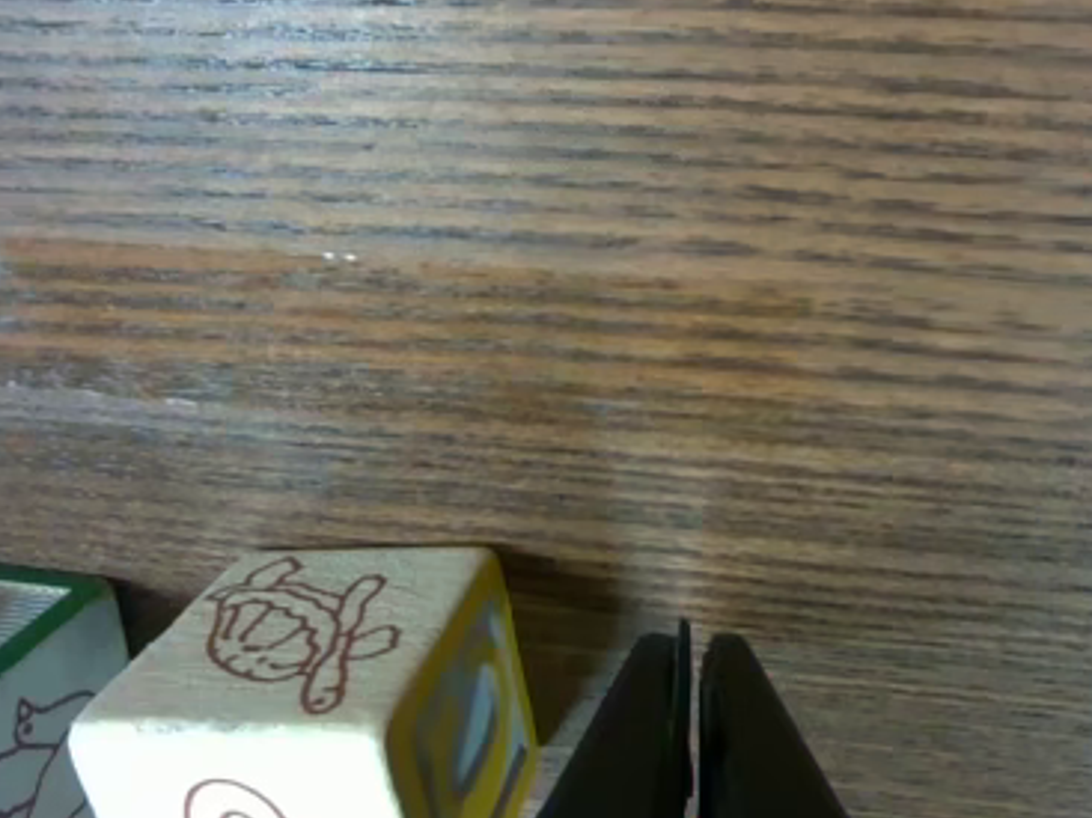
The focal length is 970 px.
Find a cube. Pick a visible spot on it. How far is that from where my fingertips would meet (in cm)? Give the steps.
Where the fingertips would meet: pixel (690, 678), depth ≈ 9.5 cm
Cube: pixel (307, 733), depth ≈ 7.9 cm
Forward = object depth - fingertip depth = 7.9 - 9.5 = -1.6 cm
Right of the fingertips ≈ -3.2 cm
Down from the fingertips ≈ -0.1 cm
Total distance = √(forward² + right² + down²) = √((-1.6)² + (-3.2)² + (-0.1)²) = 3.6 cm
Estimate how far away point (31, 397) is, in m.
0.11
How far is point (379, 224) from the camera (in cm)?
9.4
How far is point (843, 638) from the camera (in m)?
0.10
